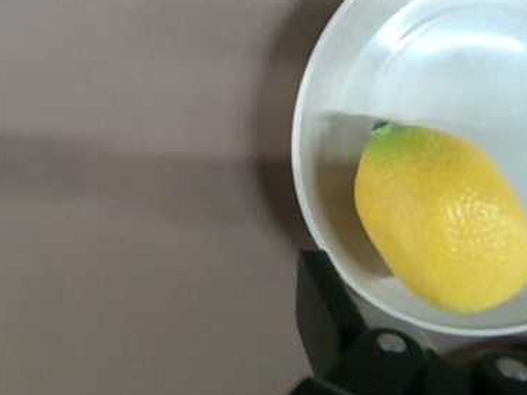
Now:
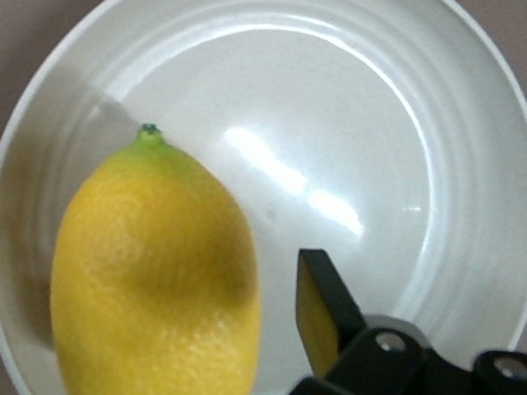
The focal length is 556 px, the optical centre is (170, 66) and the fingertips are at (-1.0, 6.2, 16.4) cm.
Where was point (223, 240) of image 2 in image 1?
[476, 175]
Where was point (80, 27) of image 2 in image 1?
[306, 77]
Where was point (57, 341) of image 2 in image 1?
[403, 276]
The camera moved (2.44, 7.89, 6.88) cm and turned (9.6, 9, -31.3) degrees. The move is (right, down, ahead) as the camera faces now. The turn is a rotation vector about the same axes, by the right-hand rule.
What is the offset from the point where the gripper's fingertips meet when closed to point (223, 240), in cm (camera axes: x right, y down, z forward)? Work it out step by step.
Match in image 1: (476, 175)
Lens distortion: small
With the camera's turn undone = (476, 175) rotated by (-9.6, -9, 31.3) degrees = (267, 386)
Disparity in y = 386 - 240 = 146 px
Pixels from centre = 386 - 66 = 320 px
Depth = (focal length * move down - pixels from centre * move ahead) / disparity = (556 * 7.89 - 320 * 6.88) / 146 = (4386.84 - 2201.6) / 146 = 2185.24 / 146 = 15.0 cm
Right of the camera = (x - centre x) * depth / focal length = (223 - 170) * 15.0 / 556 = 1.4 cm
Down from the camera = (y - centre y) * depth / focal length = (240 - 66) * 15.0 / 556 = 4.7 cm
Offset = (right, down, depth) - fingertips = (1.4, 4.7, 15.0) - (-1.0, 6.2, 16.4) = (2.4, -1.5, -1.4) cm
Between the fingers? maybe
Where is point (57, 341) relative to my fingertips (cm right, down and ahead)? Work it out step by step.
Match in image 1: (403, 276)
Lens distortion: small
With the camera's turn undone = (403, 276) rotated by (-9.6, -9, 31.3) degrees = (153, 453)
Disparity in y = 453 - 341 = 112 px
Pixels from centre = 453 - 66 = 387 px
Depth = (focal length * move down - pixels from centre * move ahead) / disparity = (556 * 7.89 - 387 * 6.88) / 112 = (4386.84 - 2662.56) / 112 = 1724.28 / 112 = 15.4 cm
Right of the camera = (x - centre x) * depth / focal length = (57 - 170) * 15.4 / 556 = -3.1 cm
Down from the camera = (y - centre y) * depth / focal length = (341 - 66) * 15.4 / 556 = 7.6 cm
Offset = (right, down, depth) - fingertips = (-3.1, 7.6, 15.4) - (-1.0, 6.2, 16.4) = (-2.1, 1.4, -1.0) cm
Between the fingers? maybe
